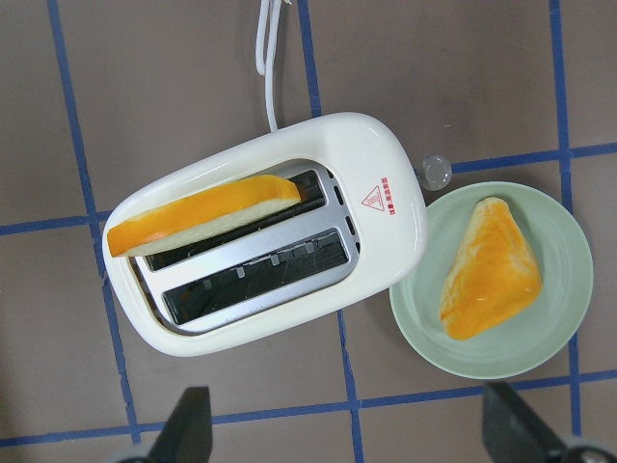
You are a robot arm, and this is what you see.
### Which horizontal and vertical shift centers the end effector on the white two-slot toaster? Write numbers in words.
Four centimetres to the right; four centimetres up.

### What left-right shift would put the TCP in line with the pale green plate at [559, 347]? Write numbers in words.
Twenty-four centimetres to the right.

### Is the pale green plate beyond where the jaws end up after a 40 centimetres advance along their pointing direction? Return a boolean.
False

### Estimate how much forward motion is left before the fingertips come level with the white two-slot toaster. Write numbers in words.
Fourteen centimetres.

